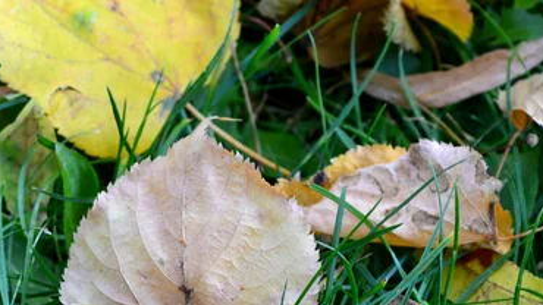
Query: Give me the depth of the green leaf at (24, 159).
Result: 35.6 centimeters.
